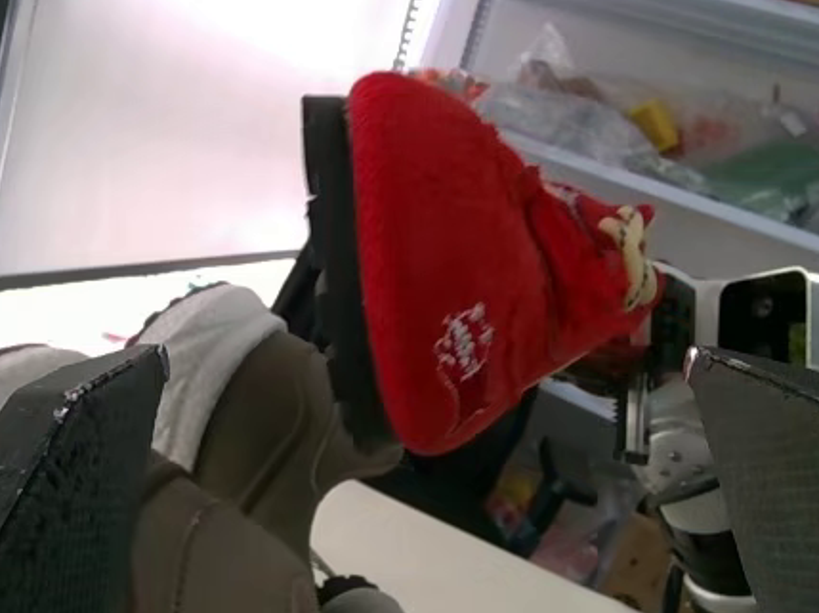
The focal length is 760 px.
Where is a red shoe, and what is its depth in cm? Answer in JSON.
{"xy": [474, 277], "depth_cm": 14.1}
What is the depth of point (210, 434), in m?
0.282
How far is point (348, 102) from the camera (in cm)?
13.6
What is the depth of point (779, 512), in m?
0.084
